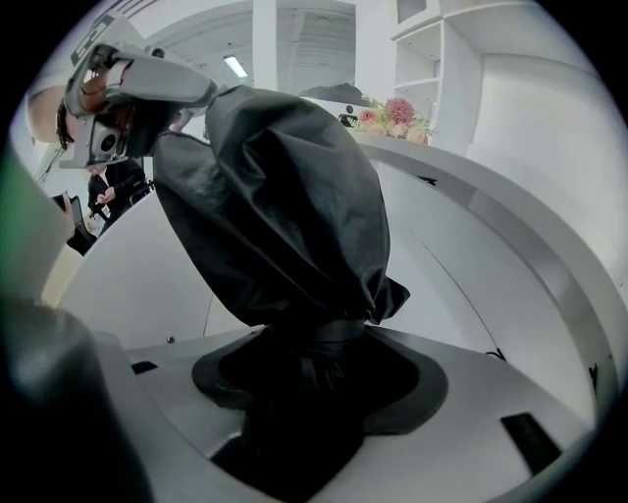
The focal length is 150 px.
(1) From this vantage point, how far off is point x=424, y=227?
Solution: 18.8 centimeters.
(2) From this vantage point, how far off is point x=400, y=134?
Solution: 22.7 centimeters.
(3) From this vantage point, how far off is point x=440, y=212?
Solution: 15.2 centimeters.
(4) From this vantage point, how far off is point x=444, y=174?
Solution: 8.8 centimeters.
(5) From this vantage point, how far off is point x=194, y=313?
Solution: 12.6 centimeters.
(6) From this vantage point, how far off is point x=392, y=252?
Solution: 19.1 centimeters.
